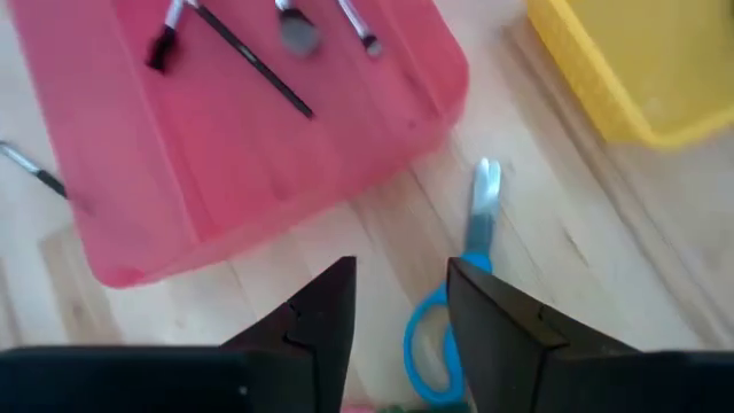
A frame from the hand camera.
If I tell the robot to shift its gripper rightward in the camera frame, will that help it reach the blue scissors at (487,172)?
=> yes
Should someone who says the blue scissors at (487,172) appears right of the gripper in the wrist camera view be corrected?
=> no
